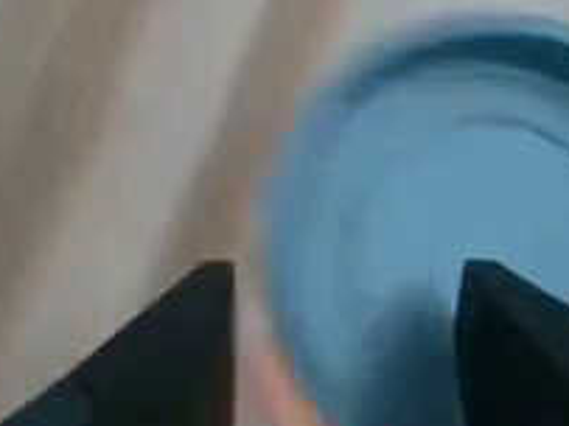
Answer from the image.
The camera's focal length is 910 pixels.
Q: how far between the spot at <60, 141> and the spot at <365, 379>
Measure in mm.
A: 64 millimetres.
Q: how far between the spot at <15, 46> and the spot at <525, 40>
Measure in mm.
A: 80 millimetres.
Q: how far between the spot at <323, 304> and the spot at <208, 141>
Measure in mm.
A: 46 millimetres.
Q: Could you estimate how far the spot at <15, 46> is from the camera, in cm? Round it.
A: 15 centimetres.
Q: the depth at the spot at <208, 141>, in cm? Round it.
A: 14 centimetres.
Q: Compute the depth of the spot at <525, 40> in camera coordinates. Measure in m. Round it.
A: 0.12 metres.
